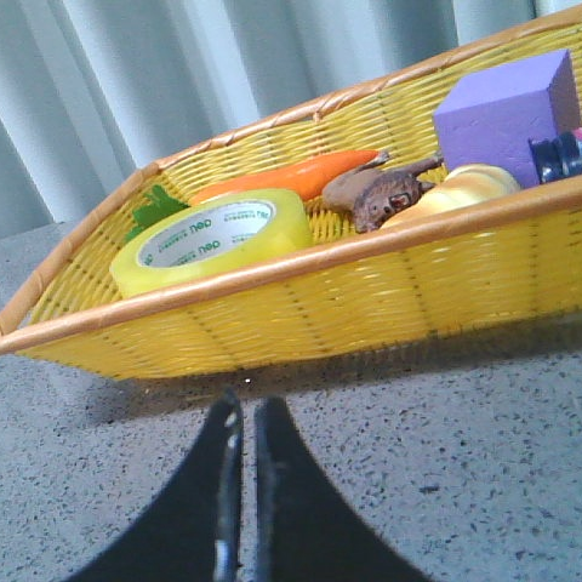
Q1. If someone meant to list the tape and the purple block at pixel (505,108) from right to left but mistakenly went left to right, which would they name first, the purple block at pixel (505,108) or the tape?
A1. the tape

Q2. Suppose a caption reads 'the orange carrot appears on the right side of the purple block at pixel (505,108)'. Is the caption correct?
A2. no

